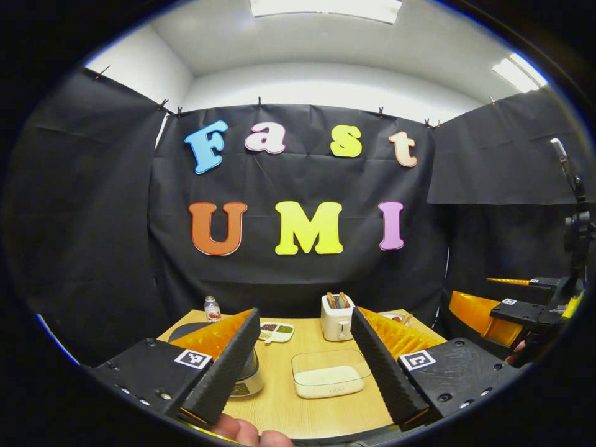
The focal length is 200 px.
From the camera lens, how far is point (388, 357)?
0.214ft

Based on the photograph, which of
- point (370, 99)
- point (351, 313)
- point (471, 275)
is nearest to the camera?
point (351, 313)

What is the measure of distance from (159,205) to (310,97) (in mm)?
1185

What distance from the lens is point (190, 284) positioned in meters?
0.889

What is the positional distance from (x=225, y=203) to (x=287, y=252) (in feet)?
1.368

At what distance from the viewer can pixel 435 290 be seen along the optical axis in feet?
2.866

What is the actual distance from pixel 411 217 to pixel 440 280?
1.510ft

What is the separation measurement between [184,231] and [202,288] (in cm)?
34.0

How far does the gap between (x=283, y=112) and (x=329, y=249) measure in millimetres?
914

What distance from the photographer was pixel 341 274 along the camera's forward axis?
961 millimetres

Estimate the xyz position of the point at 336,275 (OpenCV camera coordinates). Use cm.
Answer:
(19.5, 30.4, 96.2)

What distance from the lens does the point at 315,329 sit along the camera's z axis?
72.0 centimetres

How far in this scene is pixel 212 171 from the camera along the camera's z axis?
0.952 m

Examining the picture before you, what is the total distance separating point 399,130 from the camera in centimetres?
100.9

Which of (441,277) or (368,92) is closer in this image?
(441,277)

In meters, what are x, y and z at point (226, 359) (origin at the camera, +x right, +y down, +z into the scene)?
(-0.036, 0.074, 0.069)

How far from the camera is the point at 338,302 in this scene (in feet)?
2.311

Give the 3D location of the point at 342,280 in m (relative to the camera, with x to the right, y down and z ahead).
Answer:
(0.225, 0.332, 0.962)

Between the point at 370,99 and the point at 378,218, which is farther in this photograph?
the point at 370,99

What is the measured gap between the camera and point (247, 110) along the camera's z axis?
0.962 meters

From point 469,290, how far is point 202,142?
183.0cm

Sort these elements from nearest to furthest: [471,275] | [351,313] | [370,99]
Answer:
[351,313], [471,275], [370,99]

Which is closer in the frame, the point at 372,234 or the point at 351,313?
the point at 351,313
